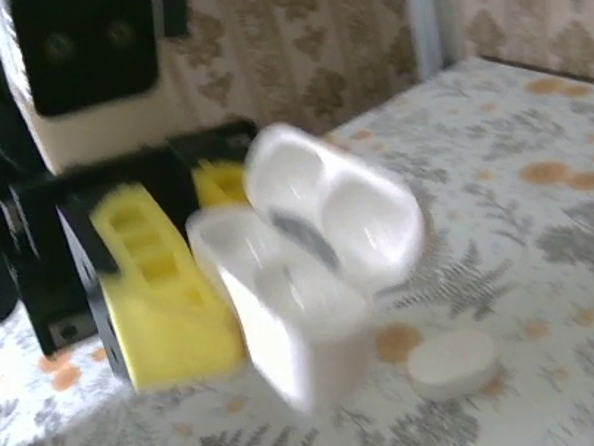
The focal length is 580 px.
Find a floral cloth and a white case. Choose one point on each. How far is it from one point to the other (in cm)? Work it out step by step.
Floral cloth: pixel (556, 184), depth ≈ 51.3 cm
White case: pixel (331, 233), depth ≈ 12.9 cm
Difference across the image ≈ 26.1 cm
Depth difference = 51.3 − 12.9 = 38.4 cm
Distance = √(difference across the image² + depth difference²) = √(26.1² + 38.4²) = 46.4 cm
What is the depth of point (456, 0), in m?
0.77
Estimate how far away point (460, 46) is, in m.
0.81
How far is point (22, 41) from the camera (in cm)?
15.0
